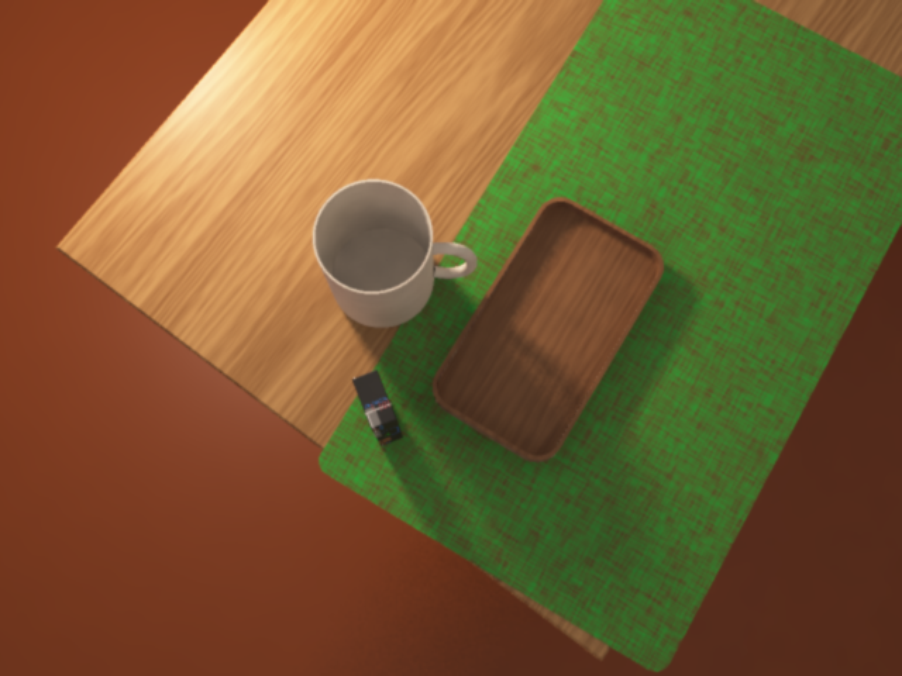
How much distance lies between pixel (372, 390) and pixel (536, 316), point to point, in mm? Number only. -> 199
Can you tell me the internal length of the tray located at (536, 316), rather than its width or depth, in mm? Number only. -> 218
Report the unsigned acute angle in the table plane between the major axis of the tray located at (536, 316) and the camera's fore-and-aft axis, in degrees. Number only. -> 31
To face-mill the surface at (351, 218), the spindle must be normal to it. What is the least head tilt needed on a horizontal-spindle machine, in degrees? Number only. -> 0
